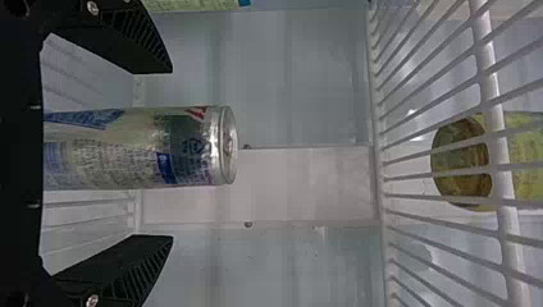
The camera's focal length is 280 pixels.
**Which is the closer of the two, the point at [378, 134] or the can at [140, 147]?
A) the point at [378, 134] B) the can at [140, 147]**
B

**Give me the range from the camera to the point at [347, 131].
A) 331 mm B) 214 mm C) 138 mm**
A

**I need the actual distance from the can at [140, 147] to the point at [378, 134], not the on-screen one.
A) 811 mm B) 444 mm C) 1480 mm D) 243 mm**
D

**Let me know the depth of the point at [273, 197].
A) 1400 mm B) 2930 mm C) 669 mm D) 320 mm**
D

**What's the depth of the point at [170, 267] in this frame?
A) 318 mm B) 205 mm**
A

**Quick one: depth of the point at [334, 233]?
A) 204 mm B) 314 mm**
B

